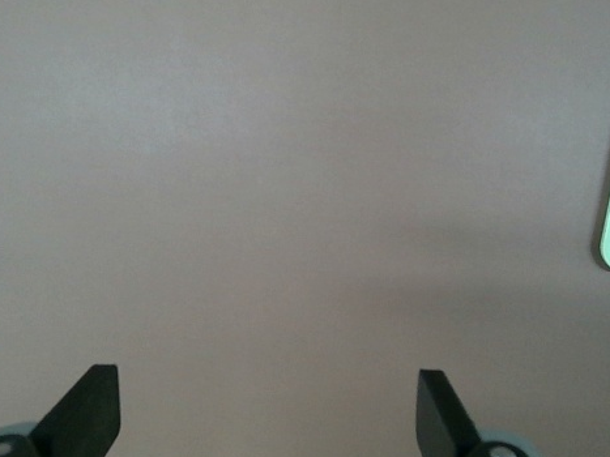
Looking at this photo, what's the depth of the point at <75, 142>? 0.628 meters
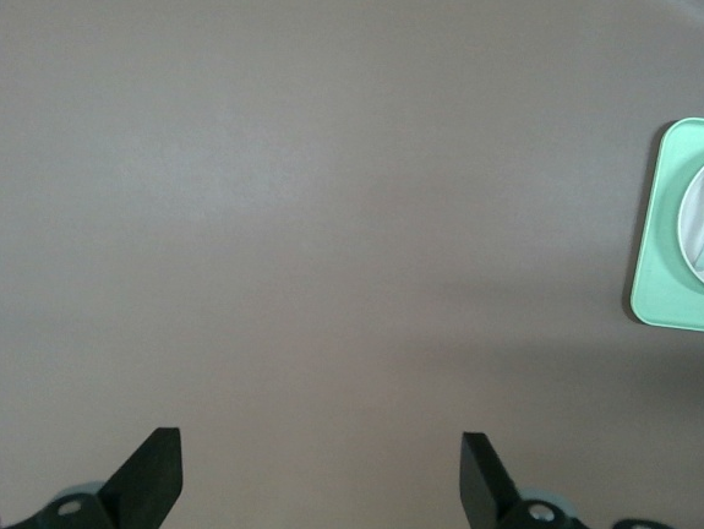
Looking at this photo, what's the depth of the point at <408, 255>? 0.625 meters
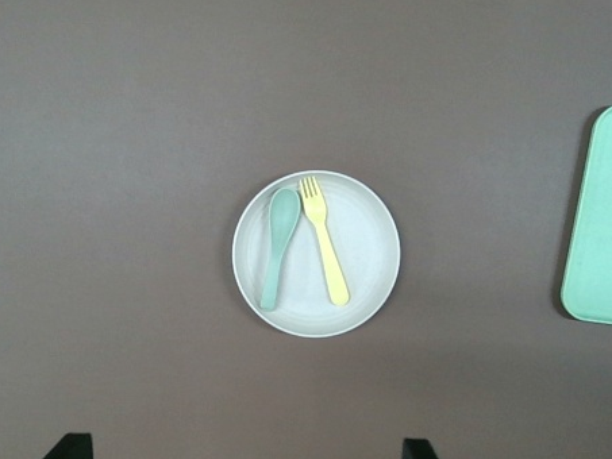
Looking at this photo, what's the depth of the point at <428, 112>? 0.650 meters
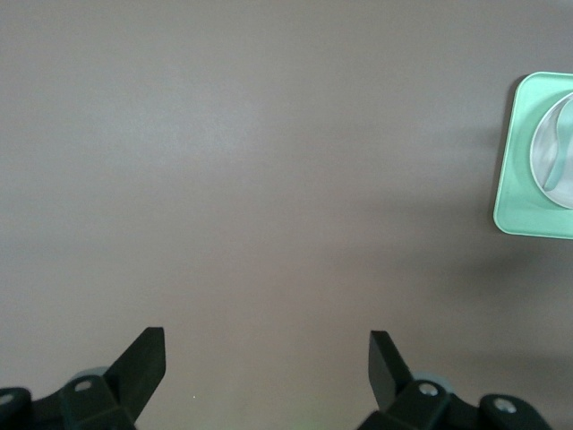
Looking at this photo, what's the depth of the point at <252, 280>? 0.628 meters
